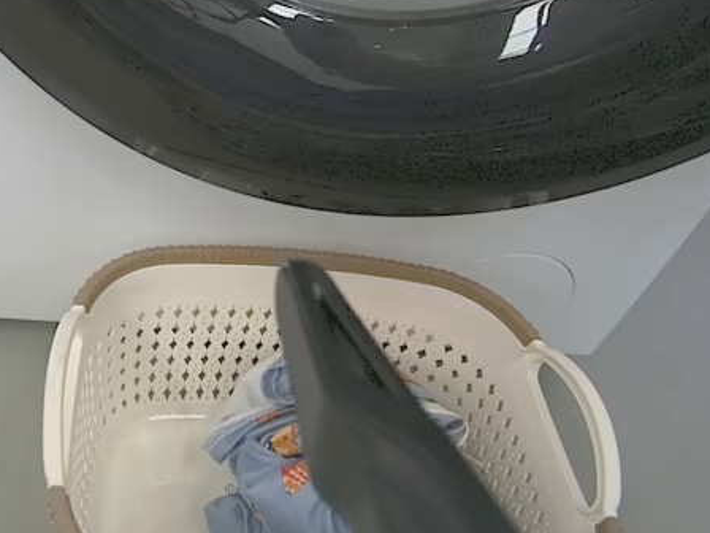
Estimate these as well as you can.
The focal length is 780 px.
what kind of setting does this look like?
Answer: it looks like a laundry area with a white front-loading machine and a grey floor.
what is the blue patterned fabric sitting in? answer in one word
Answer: basket
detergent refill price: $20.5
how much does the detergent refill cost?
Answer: the detergent refill costs $20.5.
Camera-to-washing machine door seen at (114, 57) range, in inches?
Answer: 13.9
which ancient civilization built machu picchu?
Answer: the inca
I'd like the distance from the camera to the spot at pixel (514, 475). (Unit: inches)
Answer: 19.9
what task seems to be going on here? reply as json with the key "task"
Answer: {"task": "handling laundry"}
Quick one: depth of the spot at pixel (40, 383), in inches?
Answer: 20.8
